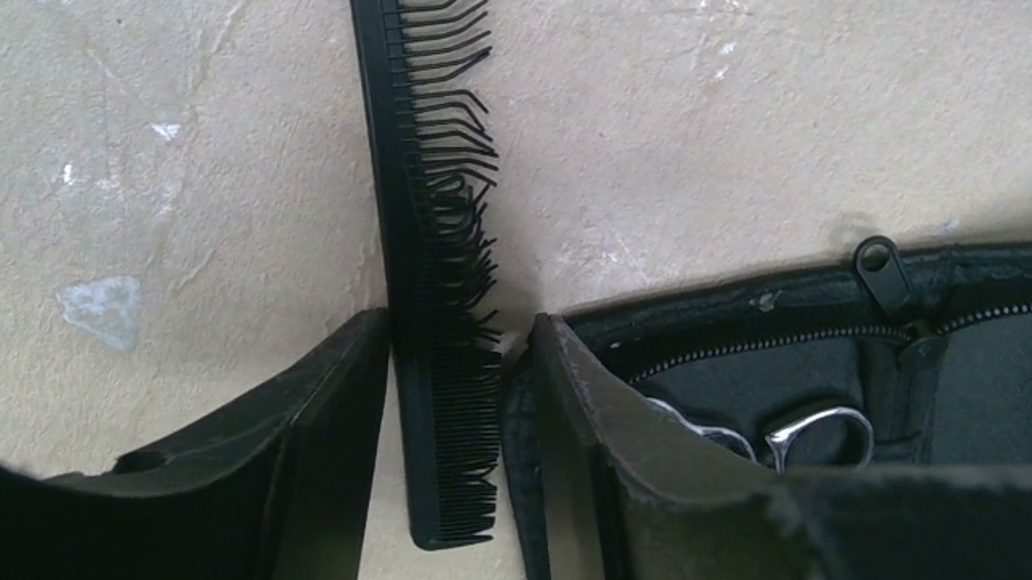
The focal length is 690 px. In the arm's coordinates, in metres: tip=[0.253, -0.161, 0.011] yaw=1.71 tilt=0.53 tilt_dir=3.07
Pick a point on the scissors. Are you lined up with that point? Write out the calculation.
Scissors: at (810, 414)
Spot straight below the gripper: (457, 322)
Gap right in the picture ≈ 0.084 m
Gap up in the picture ≈ -0.026 m
Picture right, in the arm's axes = (cos(yaw), sin(yaw)) = (cos(1.71), sin(1.71)) = (-0.139, 0.990)
Picture up, in the arm's axes = (-sin(yaw), cos(yaw)) = (-0.990, -0.139)
Move = gap right × picture right + gap up × picture up = 0.084 × (-0.139, 0.990) + (-0.026) × (-0.990, -0.139) = (0.014, 0.087) m
Target = tip + move = (0.253, -0.161) + (0.014, 0.087) = (0.267, -0.074) m
Length of the move = √(0.014² + 0.087²) = 0.088 m
Lined up (within 0.02 m)? 0.088 ≥ 0.02, so no
